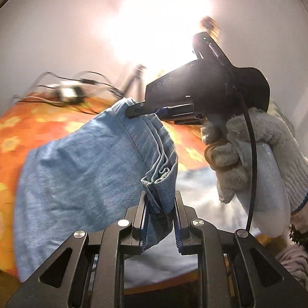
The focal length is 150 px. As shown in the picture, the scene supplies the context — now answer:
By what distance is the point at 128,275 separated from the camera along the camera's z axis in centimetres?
14.8

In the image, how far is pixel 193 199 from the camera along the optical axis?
31.8 centimetres

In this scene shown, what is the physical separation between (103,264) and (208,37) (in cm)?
21.0

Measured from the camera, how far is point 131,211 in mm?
91

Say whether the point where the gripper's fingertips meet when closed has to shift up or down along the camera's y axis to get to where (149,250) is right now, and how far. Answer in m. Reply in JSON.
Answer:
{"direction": "down", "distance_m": 0.113}

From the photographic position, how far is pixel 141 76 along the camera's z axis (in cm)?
46.4

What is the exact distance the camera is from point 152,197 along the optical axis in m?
0.10

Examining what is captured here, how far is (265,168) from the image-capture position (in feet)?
0.31

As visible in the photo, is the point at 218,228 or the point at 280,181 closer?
the point at 280,181

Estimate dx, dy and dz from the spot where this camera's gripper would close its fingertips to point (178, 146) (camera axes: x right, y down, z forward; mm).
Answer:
(77, -62, 363)

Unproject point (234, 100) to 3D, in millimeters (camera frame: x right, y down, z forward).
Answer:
(69, -47, 107)

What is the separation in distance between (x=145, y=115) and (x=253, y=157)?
124 millimetres

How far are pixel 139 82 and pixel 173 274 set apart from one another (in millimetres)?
549

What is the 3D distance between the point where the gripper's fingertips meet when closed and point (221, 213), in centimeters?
26.2

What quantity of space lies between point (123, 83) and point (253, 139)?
56.6cm

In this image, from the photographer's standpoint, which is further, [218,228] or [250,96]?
[218,228]

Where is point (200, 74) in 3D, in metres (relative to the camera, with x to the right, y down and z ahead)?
(0.038, -0.068, 0.106)

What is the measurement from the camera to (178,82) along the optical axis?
12.0 cm

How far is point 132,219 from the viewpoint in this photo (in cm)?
8.3

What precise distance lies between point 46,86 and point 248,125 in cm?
61.0

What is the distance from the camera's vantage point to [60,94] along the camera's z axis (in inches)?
16.56

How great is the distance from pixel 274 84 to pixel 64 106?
115.9 cm

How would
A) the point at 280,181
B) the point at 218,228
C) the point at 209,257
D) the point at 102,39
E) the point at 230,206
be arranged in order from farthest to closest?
the point at 102,39
the point at 230,206
the point at 218,228
the point at 280,181
the point at 209,257

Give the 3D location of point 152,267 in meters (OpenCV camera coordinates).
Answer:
(-0.005, 0.168, 0.169)

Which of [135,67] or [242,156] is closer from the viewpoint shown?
[242,156]

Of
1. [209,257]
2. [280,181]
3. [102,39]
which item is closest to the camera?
[209,257]

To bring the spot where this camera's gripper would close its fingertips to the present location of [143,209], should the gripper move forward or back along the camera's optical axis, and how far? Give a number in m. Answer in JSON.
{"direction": "back", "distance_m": 0.038}
